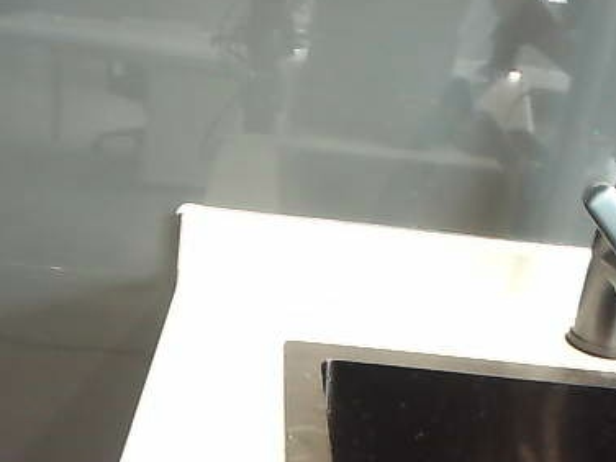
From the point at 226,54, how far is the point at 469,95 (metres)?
about 0.195 m
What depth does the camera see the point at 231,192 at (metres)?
about 0.609 m
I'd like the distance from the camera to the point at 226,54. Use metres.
about 0.572 m
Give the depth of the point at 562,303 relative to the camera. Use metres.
about 0.618 m
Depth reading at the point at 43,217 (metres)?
about 0.604 m
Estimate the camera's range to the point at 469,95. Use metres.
about 0.594 m
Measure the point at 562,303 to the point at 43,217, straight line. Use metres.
about 0.431 m
